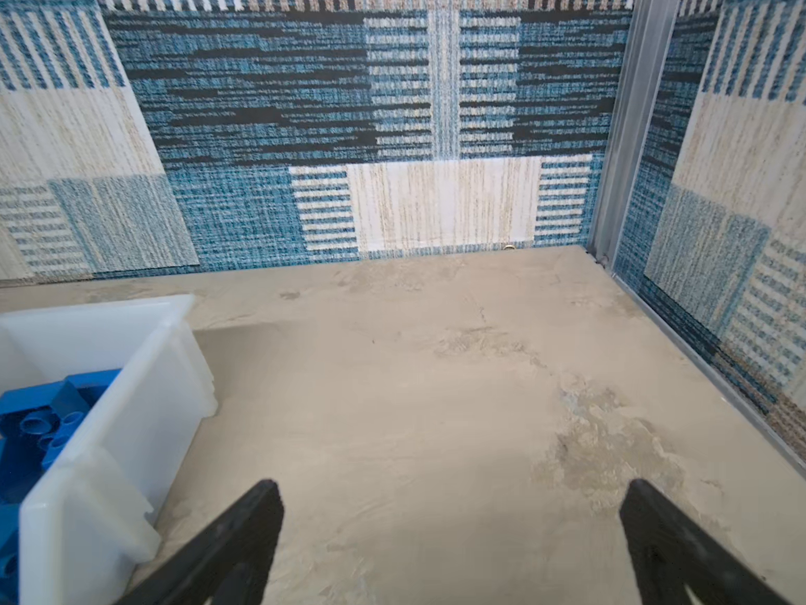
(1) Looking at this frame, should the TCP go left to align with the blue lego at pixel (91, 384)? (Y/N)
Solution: Y
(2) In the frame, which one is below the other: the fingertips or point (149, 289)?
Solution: The fingertips
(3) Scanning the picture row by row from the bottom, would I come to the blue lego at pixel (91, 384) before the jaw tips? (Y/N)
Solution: N
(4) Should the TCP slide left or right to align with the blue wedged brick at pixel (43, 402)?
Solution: Left
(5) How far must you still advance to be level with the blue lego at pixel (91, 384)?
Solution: ~12.1 cm
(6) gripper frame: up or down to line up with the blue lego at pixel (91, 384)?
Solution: Down
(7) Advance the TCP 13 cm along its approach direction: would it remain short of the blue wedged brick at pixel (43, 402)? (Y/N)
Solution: N
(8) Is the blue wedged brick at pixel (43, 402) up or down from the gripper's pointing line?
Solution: Down
